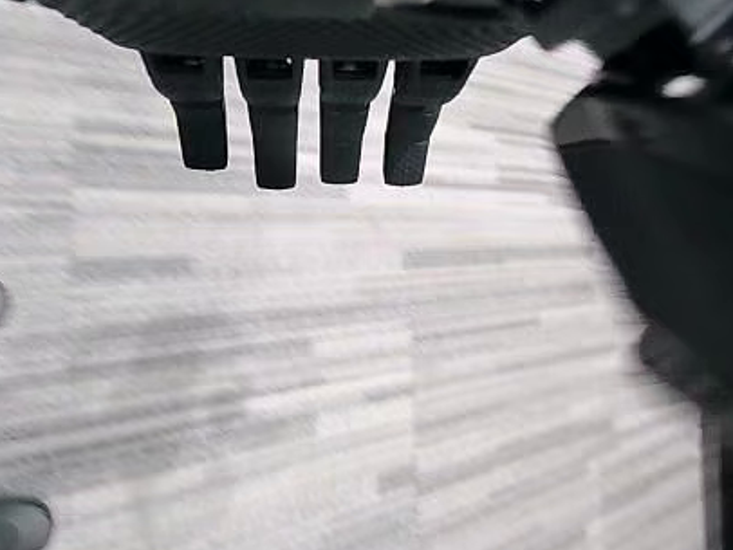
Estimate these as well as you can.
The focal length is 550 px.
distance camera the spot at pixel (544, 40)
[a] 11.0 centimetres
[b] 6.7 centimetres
[b]
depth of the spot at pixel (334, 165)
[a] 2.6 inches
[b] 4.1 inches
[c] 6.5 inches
[c]
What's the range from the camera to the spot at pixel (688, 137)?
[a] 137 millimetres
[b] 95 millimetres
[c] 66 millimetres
[b]
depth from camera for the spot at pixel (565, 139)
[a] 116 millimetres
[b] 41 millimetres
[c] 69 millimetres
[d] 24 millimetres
[a]
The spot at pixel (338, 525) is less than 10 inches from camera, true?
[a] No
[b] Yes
[a]
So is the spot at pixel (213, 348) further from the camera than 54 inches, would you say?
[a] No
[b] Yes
[a]
